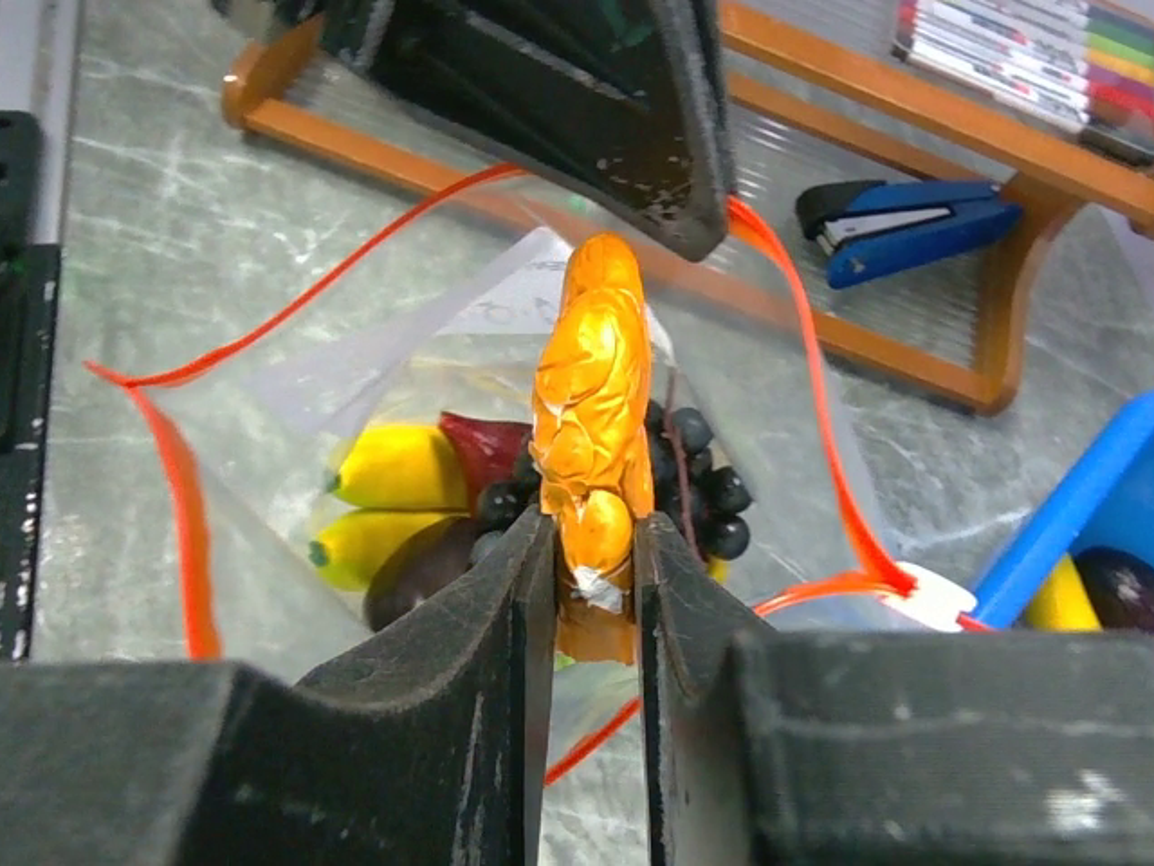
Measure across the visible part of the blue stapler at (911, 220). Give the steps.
Actual span ≈ 5.4 cm
Edge pixels: (900, 182), (924, 263)
Span in pixels = √((924 − 900)² + (263 − 182)²) = 84 px
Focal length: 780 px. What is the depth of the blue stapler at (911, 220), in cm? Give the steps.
Depth = focal length × actual span / span in pixels = 780 × 5.4 / 84 = 50.1 cm
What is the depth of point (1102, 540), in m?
0.436
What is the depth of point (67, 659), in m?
0.350
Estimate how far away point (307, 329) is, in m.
0.423
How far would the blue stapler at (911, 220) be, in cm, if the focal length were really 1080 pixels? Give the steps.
Depth = focal length × actual span / span in pixels = 1080 × 5.4 / 84 = 69.4 cm
